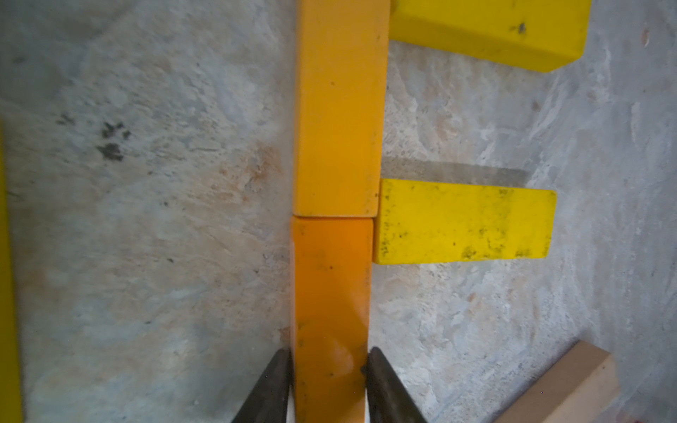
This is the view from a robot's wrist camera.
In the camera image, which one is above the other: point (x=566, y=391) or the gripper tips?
The gripper tips.
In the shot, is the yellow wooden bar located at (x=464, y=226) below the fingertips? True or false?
False.
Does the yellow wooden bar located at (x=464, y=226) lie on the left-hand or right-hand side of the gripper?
Right.
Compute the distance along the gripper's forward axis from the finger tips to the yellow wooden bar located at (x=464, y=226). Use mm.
20 mm.
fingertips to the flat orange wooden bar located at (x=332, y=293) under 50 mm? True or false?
True.
